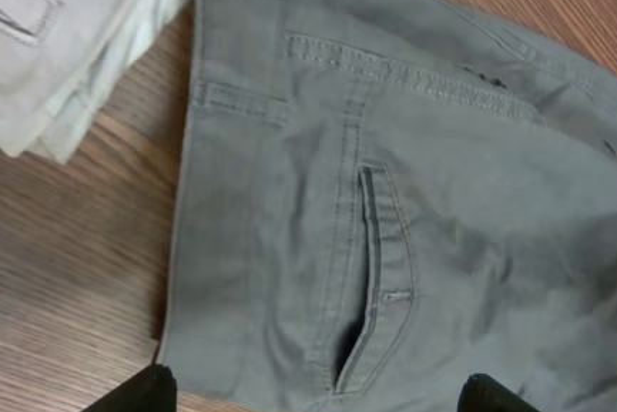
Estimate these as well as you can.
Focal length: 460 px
Question: Give the horizontal offset in the image from the fingertips to the grey shorts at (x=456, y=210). Give it in cm. Answer in JSON. Count left as positive.
Answer: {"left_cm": -8.1}

